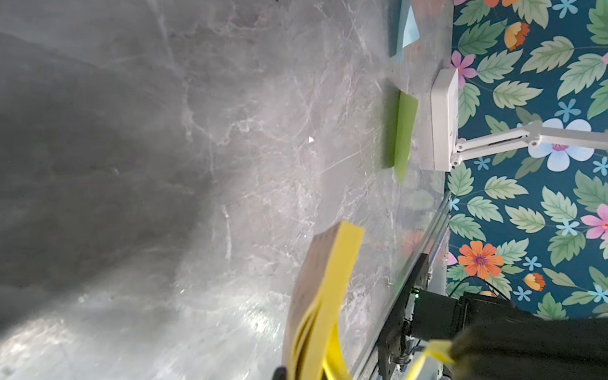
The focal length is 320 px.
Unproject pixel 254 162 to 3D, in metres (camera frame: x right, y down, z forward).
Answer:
(-0.026, -0.013, 0.168)

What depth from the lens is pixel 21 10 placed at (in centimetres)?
8.7

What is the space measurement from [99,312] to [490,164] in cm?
69.1

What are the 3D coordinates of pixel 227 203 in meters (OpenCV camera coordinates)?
(-0.037, 0.006, 0.155)

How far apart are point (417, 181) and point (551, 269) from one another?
1.378 feet

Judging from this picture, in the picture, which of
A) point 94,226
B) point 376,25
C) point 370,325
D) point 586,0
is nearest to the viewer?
point 94,226

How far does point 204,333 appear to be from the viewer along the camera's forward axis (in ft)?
0.495

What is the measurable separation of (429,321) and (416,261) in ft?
0.323

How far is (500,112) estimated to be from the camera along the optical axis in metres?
0.598

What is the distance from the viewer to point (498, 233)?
0.674m

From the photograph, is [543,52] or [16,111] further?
[543,52]

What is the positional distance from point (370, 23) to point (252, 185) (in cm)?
18.1

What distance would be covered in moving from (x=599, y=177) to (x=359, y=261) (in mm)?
526

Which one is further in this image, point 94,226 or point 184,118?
point 184,118

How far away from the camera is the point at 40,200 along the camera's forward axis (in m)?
0.094

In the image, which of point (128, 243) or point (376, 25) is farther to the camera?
point (376, 25)

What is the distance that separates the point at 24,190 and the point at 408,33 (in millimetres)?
328

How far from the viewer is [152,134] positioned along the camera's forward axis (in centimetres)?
12.1

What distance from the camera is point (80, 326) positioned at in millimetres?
106

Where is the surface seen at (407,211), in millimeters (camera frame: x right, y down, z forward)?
(134, 27, 420)

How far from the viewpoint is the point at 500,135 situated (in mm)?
491

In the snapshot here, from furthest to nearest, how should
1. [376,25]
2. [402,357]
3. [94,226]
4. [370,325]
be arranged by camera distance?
[402,357], [370,325], [376,25], [94,226]

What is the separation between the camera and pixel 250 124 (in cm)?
16.3
